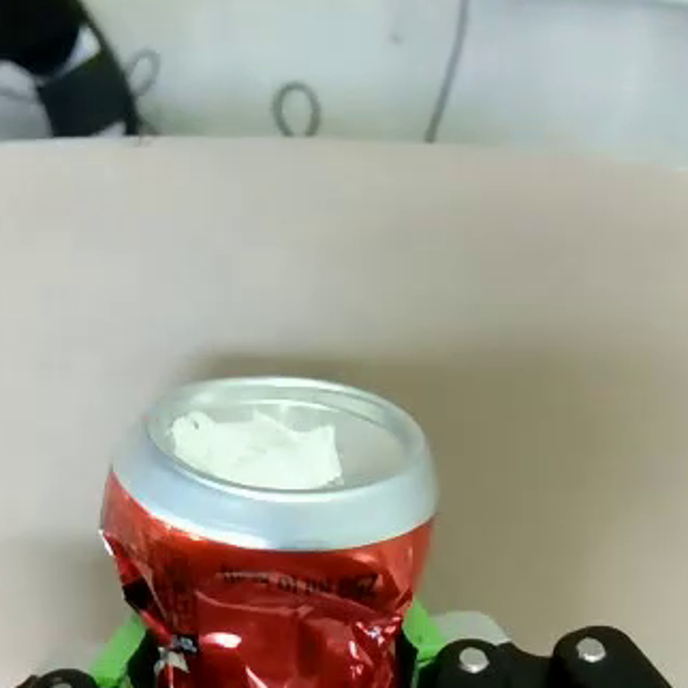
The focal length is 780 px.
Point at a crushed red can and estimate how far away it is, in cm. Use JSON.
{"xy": [272, 498], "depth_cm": 11.0}
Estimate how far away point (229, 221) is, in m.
0.137
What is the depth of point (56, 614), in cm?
15.6
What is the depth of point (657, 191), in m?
0.129
